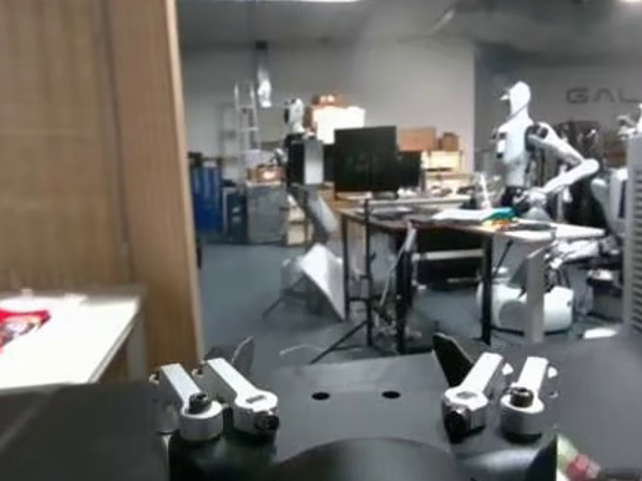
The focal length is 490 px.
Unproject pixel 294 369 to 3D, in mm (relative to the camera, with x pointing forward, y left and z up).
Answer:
(675, 37, -178)

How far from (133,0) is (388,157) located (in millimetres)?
1424

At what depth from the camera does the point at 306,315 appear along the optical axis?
11.580ft

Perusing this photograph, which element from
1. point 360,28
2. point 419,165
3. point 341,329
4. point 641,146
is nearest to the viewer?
point 641,146

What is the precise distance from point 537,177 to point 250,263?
3286 mm

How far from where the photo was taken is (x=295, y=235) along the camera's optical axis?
6.366 m

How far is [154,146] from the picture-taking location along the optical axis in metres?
1.124

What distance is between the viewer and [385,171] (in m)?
2.336

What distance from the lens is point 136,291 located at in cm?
116.7

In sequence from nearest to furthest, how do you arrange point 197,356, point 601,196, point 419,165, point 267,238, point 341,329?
point 197,356, point 601,196, point 341,329, point 419,165, point 267,238

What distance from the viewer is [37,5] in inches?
49.67

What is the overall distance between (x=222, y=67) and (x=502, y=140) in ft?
19.473

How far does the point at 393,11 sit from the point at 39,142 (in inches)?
281.32

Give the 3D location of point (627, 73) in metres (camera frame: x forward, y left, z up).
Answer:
(7.624, -4.945, 2.692)

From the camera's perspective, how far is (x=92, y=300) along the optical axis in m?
1.070

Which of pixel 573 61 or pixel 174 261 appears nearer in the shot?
pixel 174 261

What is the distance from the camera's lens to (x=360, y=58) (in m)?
7.840

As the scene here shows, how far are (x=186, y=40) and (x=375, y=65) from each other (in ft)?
9.962

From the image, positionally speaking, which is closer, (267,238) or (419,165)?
(419,165)

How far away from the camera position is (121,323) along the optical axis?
3.067 feet

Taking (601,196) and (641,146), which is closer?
(641,146)

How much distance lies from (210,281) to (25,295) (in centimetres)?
367.4

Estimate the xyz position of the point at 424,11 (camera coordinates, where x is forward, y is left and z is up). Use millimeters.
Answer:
(7385, -1600, 3545)
